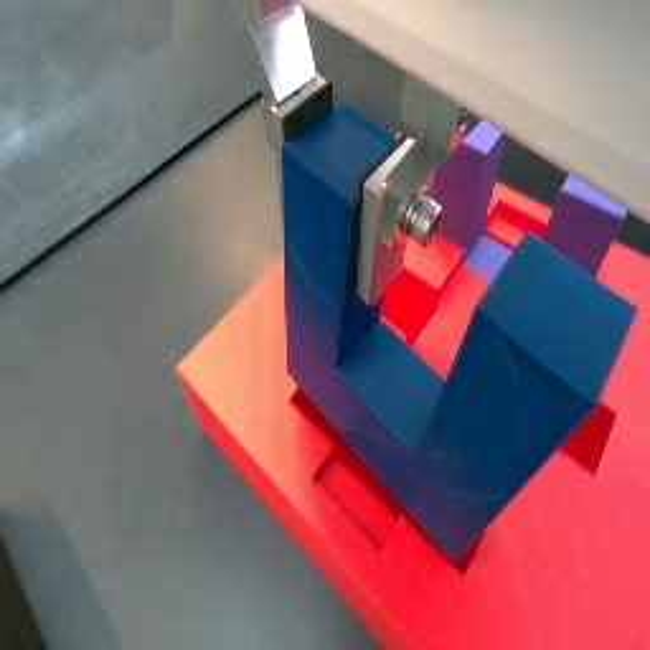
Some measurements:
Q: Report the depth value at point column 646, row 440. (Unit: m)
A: 0.190 meters.
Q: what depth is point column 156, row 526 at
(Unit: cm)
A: That's 23.9 centimeters.
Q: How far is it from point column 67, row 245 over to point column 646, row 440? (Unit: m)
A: Estimated: 0.445 meters.
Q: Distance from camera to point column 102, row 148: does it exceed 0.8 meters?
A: no
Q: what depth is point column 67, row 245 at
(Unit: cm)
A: Maybe 37.0 centimeters.
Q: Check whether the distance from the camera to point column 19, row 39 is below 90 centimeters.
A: yes
